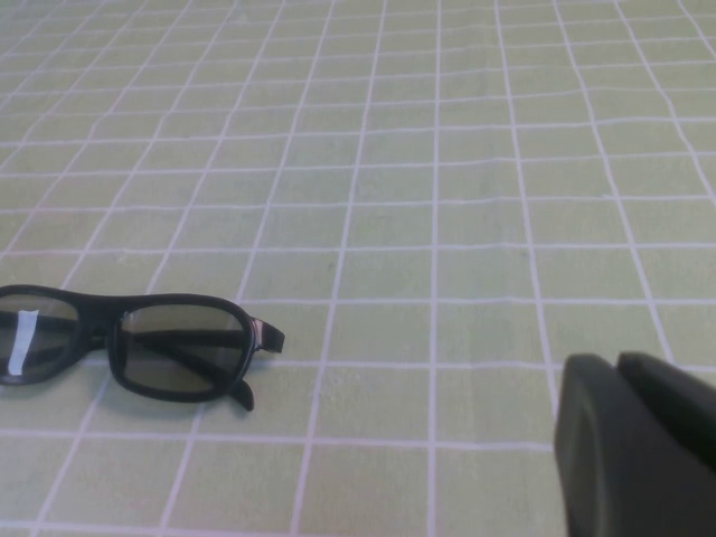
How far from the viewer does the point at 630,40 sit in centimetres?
53.8

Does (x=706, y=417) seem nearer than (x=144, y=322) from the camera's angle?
Yes

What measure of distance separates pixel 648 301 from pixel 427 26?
378mm

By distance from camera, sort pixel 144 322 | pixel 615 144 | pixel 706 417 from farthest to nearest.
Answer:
pixel 615 144
pixel 144 322
pixel 706 417

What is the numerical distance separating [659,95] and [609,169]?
0.337 feet

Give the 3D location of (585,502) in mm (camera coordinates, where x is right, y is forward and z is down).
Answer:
(35, 106, 34)

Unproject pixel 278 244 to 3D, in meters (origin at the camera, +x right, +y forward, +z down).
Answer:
(-0.045, 0.389, -0.022)

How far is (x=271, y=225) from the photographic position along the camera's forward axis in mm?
404

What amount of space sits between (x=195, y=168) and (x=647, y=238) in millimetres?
290

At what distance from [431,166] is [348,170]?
5.3 cm

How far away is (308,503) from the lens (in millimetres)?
263

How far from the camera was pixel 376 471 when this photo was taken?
0.888 feet

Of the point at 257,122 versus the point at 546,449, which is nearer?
the point at 546,449

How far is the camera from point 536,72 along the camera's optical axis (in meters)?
0.515

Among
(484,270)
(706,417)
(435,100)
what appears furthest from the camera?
(435,100)

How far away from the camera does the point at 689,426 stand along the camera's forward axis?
9.2cm

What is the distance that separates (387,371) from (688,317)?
14.1cm

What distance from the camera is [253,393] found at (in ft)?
1.009

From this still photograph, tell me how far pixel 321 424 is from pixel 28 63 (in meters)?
0.538

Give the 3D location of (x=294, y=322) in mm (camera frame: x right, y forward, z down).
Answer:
(-31, 339, 20)

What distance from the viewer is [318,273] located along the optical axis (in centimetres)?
36.5

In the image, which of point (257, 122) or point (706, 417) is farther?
point (257, 122)

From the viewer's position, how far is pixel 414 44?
0.584 metres
